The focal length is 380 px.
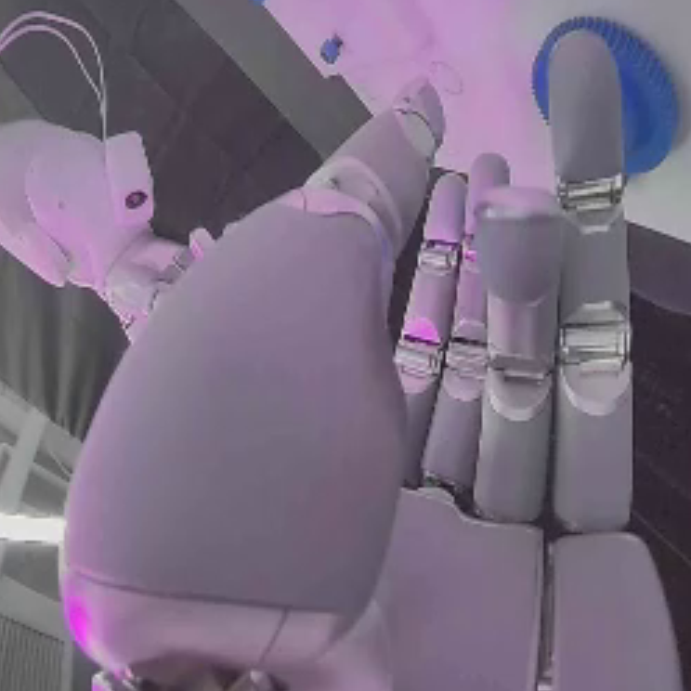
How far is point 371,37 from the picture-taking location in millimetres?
194

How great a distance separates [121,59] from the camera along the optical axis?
76.4cm

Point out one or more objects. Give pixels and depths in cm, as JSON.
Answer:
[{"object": "gear", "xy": [650, 98], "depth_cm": 9.3}]

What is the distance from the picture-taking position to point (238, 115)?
976mm

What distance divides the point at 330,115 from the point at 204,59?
674mm

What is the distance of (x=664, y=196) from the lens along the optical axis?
0.134m

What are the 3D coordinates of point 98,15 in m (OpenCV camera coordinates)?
(-0.640, -0.647, 0.682)

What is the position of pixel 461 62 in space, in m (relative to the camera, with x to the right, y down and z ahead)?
(0.065, -0.123, 0.177)

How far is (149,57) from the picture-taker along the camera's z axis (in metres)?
0.797

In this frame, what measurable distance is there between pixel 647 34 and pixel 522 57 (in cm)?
6.6

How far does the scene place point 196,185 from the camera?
3.229 feet

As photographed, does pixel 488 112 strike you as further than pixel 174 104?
No

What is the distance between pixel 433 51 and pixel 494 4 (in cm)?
6.7

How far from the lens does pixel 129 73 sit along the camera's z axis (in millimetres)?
792

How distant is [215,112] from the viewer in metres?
0.952

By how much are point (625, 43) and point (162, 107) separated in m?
1.082
